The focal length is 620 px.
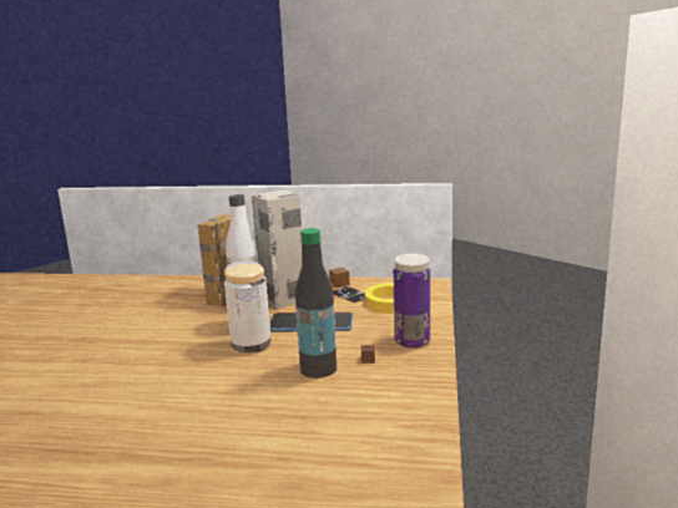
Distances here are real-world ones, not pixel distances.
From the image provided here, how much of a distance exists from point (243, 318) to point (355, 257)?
2.452ft

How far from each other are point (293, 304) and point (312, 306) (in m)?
0.33

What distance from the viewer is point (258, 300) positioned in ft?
3.41

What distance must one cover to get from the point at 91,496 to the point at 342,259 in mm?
1102

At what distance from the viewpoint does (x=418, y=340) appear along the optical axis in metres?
1.05

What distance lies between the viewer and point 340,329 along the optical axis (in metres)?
1.13

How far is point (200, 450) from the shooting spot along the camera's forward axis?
810 millimetres

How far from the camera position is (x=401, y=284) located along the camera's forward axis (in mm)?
1026

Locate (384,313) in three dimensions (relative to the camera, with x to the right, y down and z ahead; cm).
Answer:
(8.8, 11.5, 120.6)

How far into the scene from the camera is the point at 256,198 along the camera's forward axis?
1.22 meters

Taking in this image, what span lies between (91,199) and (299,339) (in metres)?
1.11

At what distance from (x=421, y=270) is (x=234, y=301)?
1.023ft

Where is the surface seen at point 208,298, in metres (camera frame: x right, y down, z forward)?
(-0.267, 0.091, 1.279)

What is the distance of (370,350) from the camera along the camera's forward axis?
1.01m

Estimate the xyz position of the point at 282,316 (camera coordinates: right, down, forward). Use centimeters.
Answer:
(-10.8, 12.1, 119.0)

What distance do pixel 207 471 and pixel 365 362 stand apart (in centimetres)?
33.3

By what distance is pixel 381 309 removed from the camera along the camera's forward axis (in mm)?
1205

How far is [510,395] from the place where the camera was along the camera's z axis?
2164mm
